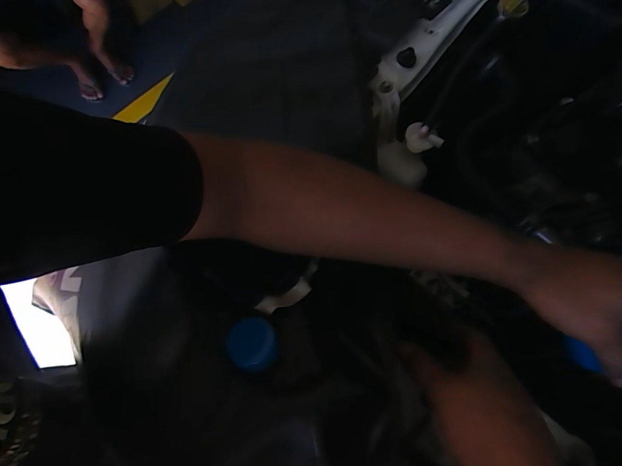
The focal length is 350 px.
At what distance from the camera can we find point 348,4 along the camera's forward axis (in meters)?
0.536

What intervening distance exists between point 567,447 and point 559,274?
0.272 m

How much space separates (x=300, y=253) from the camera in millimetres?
304

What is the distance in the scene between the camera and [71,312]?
346mm

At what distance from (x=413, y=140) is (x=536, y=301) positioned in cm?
24.5

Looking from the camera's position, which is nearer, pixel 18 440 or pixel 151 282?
pixel 18 440

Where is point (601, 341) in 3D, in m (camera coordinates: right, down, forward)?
(0.219, 0.083, 0.273)

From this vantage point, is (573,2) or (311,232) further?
(573,2)

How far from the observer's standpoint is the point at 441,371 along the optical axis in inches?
10.27

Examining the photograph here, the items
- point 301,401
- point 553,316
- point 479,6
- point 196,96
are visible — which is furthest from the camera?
point 479,6

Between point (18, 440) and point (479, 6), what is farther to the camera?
point (479, 6)

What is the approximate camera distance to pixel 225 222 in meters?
0.261

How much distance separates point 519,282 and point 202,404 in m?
0.269

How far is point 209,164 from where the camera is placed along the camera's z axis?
0.810ft

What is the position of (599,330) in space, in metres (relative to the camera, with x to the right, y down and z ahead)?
(0.216, 0.073, 0.272)

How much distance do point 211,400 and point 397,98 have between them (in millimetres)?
404

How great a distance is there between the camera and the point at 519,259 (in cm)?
27.6

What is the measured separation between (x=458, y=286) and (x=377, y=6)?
1.428 ft

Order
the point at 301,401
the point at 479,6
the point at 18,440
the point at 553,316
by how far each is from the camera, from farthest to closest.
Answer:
the point at 479,6 > the point at 553,316 > the point at 301,401 > the point at 18,440

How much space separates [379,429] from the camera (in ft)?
0.826

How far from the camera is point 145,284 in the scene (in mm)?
313

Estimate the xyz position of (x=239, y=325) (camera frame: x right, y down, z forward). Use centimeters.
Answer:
(-6.0, 7.7, 28.8)

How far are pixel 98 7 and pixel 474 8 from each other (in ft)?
4.536
